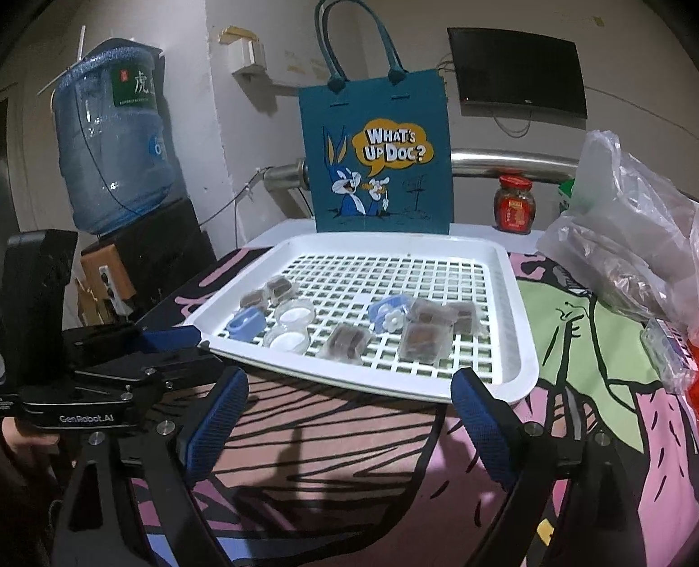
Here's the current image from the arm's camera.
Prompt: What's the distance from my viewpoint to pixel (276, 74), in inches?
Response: Somewhere near 23.1 inches.

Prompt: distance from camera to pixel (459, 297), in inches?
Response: Looks like 10.7 inches.

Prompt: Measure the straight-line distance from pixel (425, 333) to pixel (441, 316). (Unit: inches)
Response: Looks like 0.8 inches.

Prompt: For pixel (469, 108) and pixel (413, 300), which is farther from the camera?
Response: Pixel (469, 108), it's more distant.

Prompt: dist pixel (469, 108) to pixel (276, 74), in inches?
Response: Straight line: 43.5 inches.

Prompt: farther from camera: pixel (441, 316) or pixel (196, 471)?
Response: I'd go with pixel (441, 316).

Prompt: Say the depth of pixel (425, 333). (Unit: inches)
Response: It's roughly 7.9 inches from the lens.

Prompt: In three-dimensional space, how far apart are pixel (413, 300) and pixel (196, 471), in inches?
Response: Roughly 8.2 inches in a straight line.

